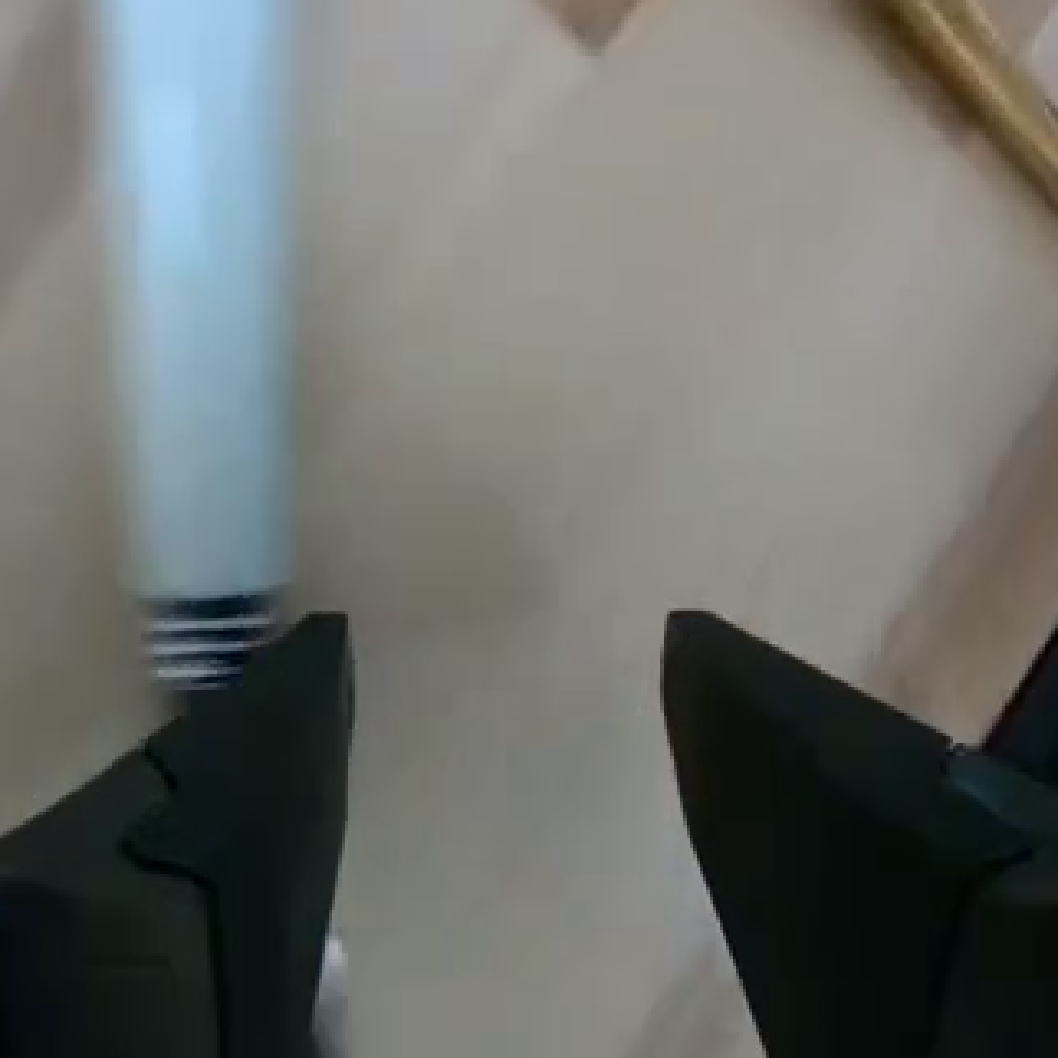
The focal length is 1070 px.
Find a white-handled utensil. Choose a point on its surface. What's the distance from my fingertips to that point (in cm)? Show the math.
Where the fingertips would meet: pixel (509, 664), depth ≈ 11.0 cm
White-handled utensil: pixel (188, 274), depth ≈ 9.9 cm
Ahead = object depth − fingertip depth = 9.9 − 11.0 = -1.1 cm
Right of the fingertips ≈ -3.1 cm
Down from the fingertips ≈ -3.8 cm
Distance = √(ahead² + right² + down²) = √((-1.1)² + (-3.1)² + (-3.8)²) = 5.0 cm
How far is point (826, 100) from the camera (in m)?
0.123
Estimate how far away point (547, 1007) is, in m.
0.123
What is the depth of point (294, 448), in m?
0.107
